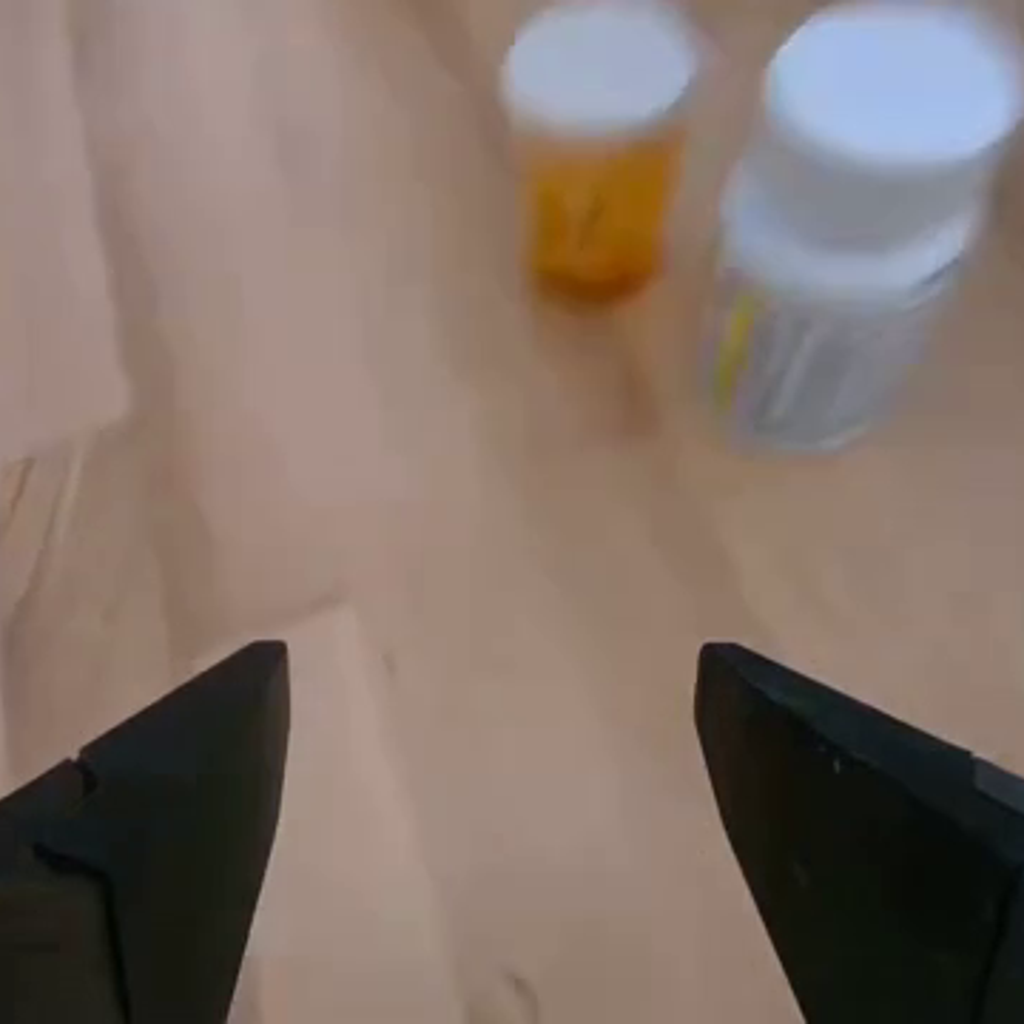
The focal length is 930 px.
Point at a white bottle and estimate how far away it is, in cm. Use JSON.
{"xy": [900, 81], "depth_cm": 16.1}
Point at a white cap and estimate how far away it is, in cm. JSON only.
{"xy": [598, 72], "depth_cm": 21.3}
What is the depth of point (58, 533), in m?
0.26
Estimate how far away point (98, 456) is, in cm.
26.4
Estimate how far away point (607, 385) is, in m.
0.25
